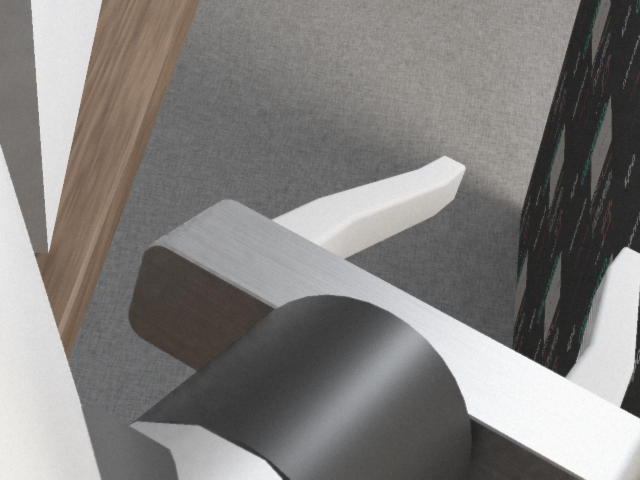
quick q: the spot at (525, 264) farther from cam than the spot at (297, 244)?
Yes.

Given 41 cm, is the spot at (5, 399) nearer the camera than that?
Yes.

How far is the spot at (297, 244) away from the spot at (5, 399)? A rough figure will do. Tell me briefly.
17 cm or so.

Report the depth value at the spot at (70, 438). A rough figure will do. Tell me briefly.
Roughly 22 cm.

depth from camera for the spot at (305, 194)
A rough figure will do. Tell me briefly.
That's 162 cm.

